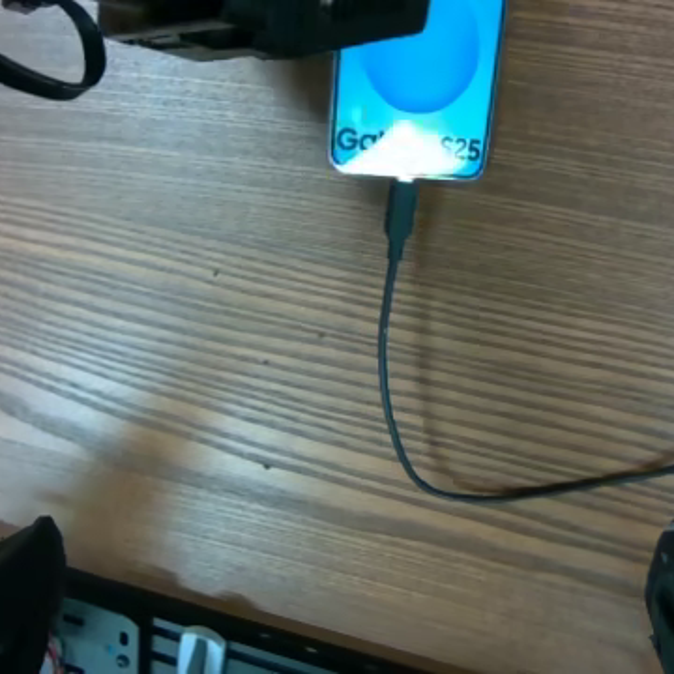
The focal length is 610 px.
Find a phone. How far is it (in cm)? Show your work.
Position in the image: (414, 83)
Edge pixels: (336, 79), (495, 93)
Apparent span = sqrt((495 - 336)**2 + (93 - 79)**2) = 160 px
Real span ~ 6.9 cm
Distance from the camera = focal length * real span / apparent span = 610 * 6.9 / 160 = 26.3 cm
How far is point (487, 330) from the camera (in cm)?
29.1
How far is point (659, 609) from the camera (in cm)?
9.2
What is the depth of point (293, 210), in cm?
29.7
